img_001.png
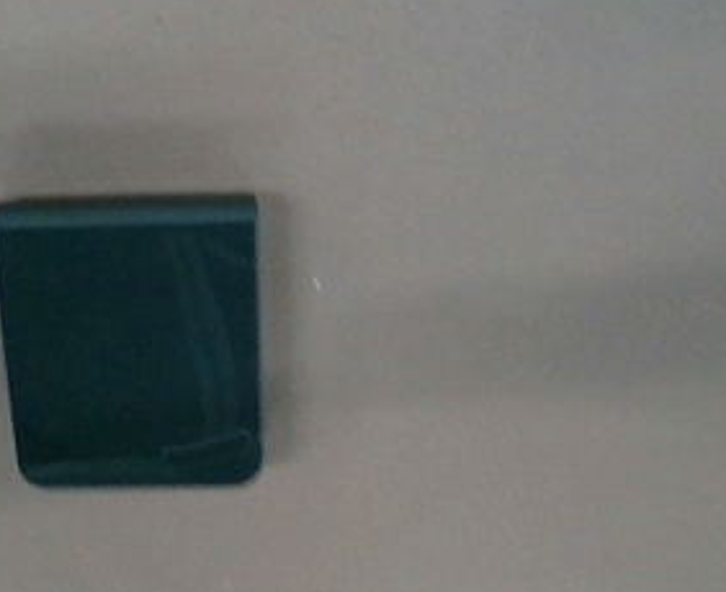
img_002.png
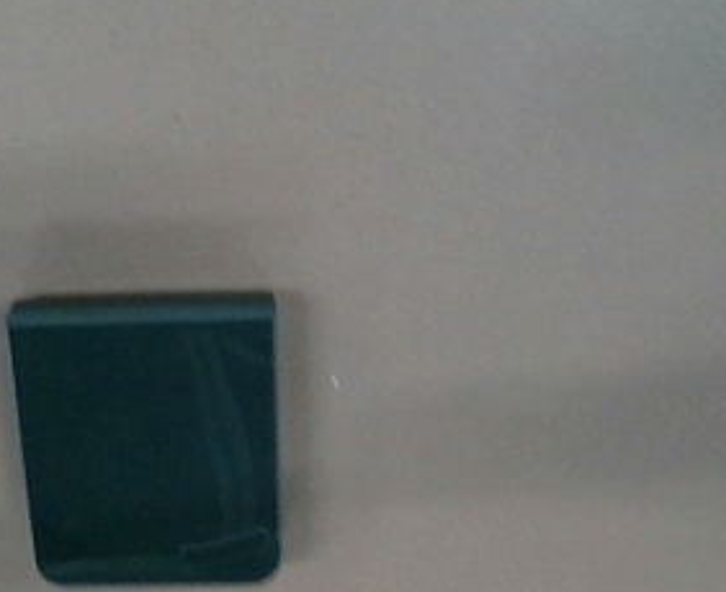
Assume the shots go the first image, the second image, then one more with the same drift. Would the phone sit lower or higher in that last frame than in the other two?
lower
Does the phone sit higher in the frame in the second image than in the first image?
no
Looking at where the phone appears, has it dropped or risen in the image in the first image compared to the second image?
risen
